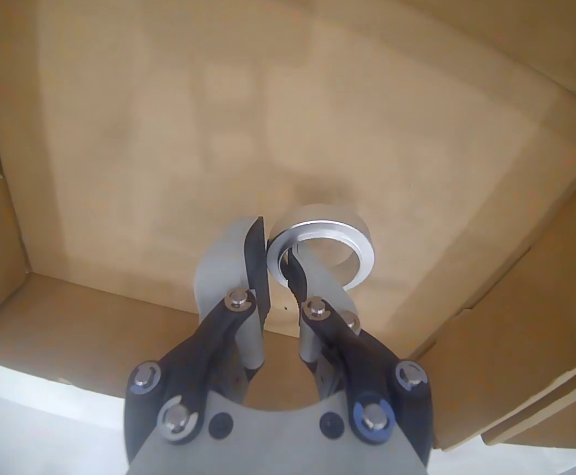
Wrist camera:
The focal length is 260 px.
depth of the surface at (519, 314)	5.8 inches.
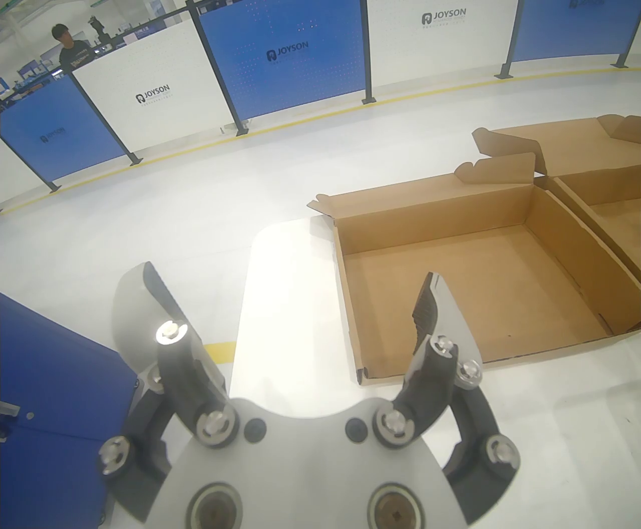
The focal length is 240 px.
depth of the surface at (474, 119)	78.9 inches.
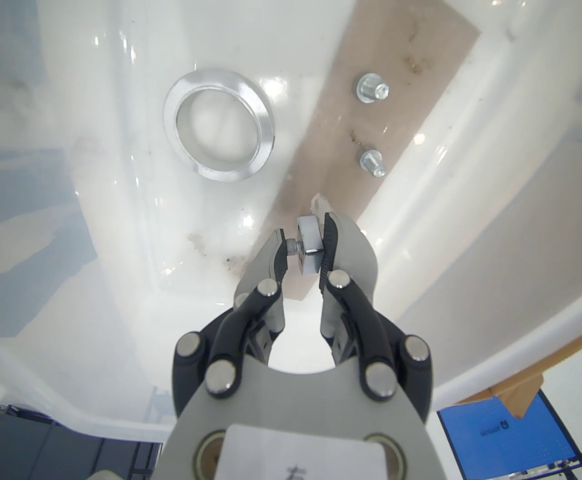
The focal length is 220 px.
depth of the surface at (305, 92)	4.1 inches.
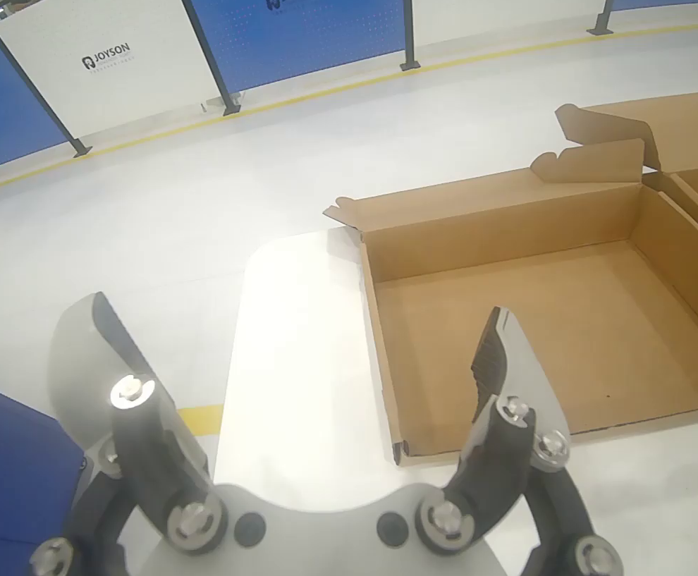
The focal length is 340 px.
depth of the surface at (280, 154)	88.1 inches.
